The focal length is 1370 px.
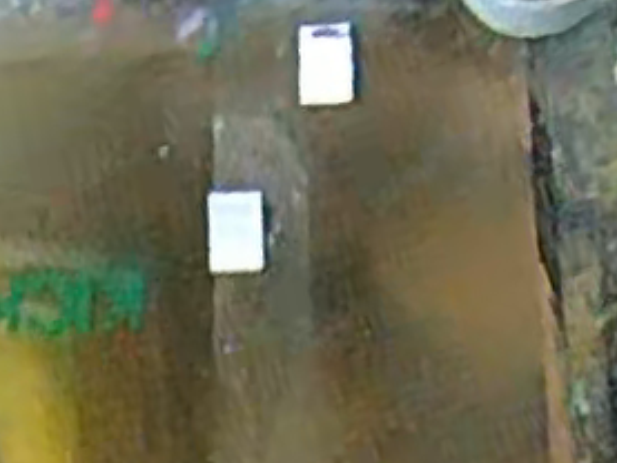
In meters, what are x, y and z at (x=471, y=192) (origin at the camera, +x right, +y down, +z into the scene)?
(0.084, -0.020, 0.701)

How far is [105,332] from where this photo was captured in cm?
72.8

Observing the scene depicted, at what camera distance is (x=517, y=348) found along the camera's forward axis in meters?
0.68

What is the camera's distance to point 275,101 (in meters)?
0.74

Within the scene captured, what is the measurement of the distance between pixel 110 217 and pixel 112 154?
0.110 ft

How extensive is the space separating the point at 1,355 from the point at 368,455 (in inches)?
7.82

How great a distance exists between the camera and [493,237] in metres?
0.69

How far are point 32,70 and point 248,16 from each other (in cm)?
12.1

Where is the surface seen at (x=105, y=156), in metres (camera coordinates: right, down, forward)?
(-0.108, -0.040, 0.740)

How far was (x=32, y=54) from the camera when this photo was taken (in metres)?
0.76

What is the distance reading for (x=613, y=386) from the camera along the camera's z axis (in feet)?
2.20

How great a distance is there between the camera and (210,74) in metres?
0.74

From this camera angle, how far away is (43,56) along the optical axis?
0.76 metres

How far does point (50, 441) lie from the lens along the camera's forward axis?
0.72 metres

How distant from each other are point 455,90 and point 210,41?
0.14 meters

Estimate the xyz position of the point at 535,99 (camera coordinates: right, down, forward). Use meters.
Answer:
(0.119, -0.069, 0.708)

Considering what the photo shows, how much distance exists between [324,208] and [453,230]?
0.221 ft

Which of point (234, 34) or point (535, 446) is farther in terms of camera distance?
point (234, 34)

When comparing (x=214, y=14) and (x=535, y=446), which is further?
(x=214, y=14)

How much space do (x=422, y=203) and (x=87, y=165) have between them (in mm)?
180
